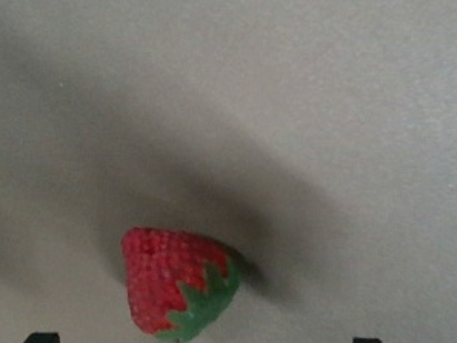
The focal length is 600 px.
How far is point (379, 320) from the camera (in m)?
0.188
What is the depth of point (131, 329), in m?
0.191
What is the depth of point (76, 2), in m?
0.168
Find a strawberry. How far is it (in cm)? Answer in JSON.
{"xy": [182, 274], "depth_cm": 16.1}
